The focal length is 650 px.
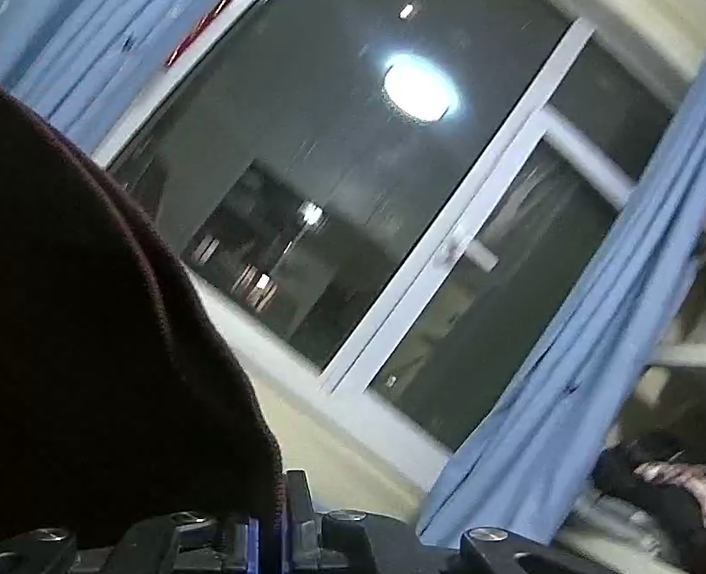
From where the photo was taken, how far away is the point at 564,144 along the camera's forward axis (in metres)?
1.757

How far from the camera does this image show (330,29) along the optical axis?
1735mm

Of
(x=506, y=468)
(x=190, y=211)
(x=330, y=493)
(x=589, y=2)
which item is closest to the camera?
(x=506, y=468)

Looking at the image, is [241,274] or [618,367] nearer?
[618,367]

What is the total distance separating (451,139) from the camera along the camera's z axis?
1.752 m

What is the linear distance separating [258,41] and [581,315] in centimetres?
110.3

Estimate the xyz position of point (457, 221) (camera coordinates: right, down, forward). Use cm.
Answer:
(27.3, -17.0, 167.5)

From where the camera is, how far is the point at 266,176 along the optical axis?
1.657 m

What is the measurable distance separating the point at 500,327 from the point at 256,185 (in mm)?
728

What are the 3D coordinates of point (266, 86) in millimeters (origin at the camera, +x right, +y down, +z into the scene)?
(-222, -541, 1686)

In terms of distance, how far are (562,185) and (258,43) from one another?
928 mm

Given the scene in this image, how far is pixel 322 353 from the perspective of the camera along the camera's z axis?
1620 millimetres

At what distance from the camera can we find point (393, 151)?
5.655 feet

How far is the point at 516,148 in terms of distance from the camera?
5.681 ft

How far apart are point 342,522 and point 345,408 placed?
1.438 m

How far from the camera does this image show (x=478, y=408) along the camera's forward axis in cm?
162.4

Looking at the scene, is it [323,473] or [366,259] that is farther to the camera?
[366,259]

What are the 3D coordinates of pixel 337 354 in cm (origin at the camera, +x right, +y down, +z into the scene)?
(-3.8, 16.7, 160.5)

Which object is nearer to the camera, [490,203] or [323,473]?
[323,473]

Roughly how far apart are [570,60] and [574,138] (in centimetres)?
27.2

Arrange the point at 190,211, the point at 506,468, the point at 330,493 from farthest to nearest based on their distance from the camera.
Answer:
the point at 190,211, the point at 330,493, the point at 506,468

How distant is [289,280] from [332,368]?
0.245 metres

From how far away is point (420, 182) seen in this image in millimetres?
1723
